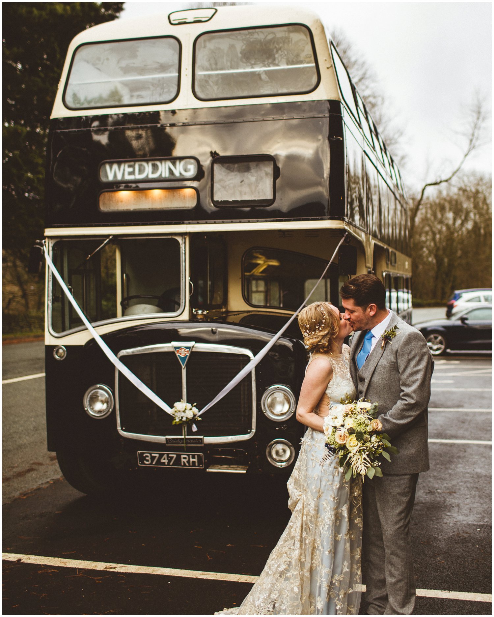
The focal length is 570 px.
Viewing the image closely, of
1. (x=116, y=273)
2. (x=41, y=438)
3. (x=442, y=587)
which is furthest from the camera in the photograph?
(x=41, y=438)

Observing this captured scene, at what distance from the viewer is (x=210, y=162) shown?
15.7 feet

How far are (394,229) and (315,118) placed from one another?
503 cm

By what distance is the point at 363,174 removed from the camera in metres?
5.68

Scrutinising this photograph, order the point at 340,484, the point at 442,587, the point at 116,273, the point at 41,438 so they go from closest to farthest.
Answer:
the point at 340,484 → the point at 442,587 → the point at 116,273 → the point at 41,438

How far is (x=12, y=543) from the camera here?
4.49 metres

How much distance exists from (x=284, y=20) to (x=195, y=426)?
3.45 m

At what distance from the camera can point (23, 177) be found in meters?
17.1

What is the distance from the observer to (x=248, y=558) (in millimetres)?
4180

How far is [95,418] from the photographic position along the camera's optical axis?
4.80m

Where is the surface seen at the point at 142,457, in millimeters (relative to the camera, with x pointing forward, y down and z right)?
(4707, 1224, -861)

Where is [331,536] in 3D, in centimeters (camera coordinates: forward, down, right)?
(310, 123, 46)

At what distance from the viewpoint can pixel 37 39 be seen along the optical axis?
18.1 m

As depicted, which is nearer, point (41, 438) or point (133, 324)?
point (133, 324)

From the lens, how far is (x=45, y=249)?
511 cm

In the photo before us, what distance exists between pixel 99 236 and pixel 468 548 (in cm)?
395

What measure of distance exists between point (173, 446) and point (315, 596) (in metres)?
1.82

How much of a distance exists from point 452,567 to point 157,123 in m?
4.17

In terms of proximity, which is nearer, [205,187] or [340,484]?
[340,484]

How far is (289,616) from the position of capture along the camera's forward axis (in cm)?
312

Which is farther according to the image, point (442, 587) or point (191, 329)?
point (191, 329)

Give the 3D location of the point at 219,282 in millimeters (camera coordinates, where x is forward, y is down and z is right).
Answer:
(5668, -256, -276)

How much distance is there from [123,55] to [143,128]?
82cm
